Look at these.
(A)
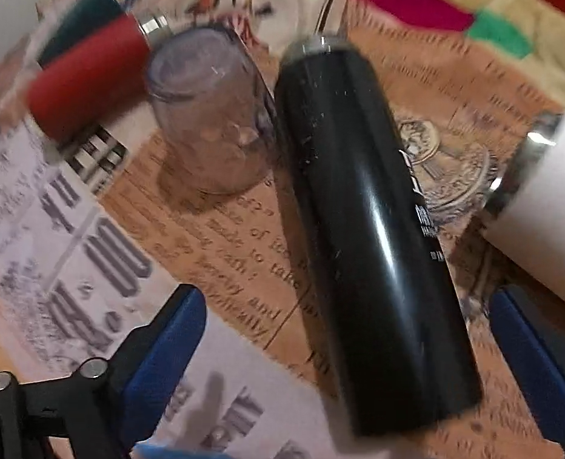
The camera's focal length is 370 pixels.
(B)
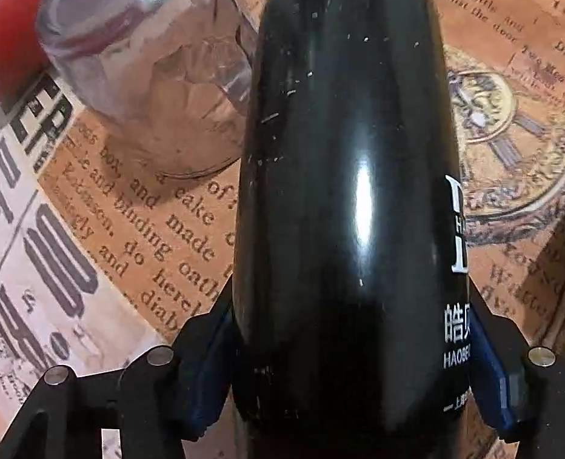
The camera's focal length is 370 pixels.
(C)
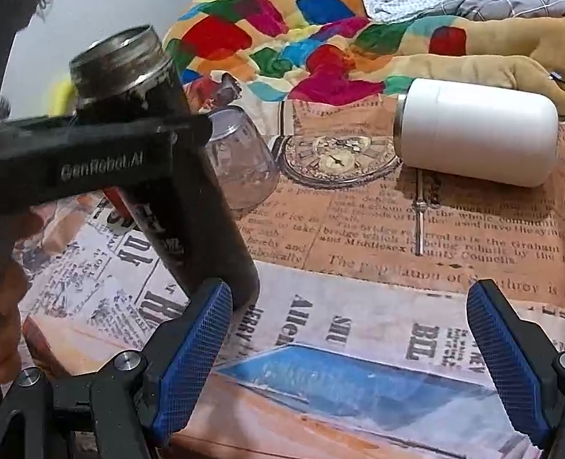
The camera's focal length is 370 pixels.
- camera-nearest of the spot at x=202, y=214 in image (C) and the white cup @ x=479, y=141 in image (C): the spot at x=202, y=214 in image (C)
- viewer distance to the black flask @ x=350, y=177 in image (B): 3.1 in
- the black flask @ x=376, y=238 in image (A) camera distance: 5.9 in
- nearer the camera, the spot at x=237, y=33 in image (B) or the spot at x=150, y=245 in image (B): the spot at x=237, y=33 in image (B)
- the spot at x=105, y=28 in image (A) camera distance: 9.6 in
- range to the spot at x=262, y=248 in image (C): 13.3 in
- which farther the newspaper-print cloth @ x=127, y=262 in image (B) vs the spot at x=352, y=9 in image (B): the newspaper-print cloth @ x=127, y=262 in image (B)
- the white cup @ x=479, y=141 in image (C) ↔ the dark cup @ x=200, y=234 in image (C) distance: 8.7 in
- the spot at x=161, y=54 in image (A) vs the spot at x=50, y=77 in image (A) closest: the spot at x=161, y=54 in image (A)
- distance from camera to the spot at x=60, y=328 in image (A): 8.7 in
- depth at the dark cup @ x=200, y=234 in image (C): 9.1 in
